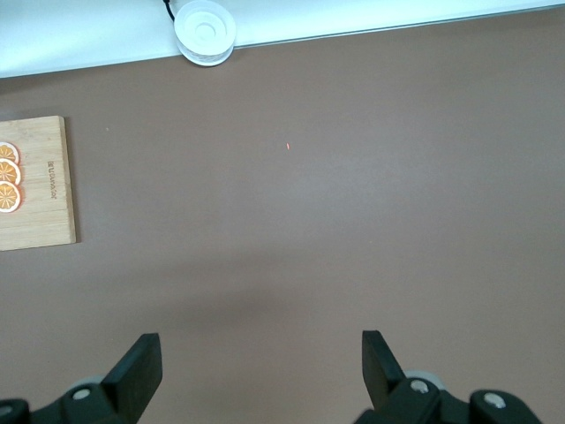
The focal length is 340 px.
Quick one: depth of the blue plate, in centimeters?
I don't see any blue plate in this image.
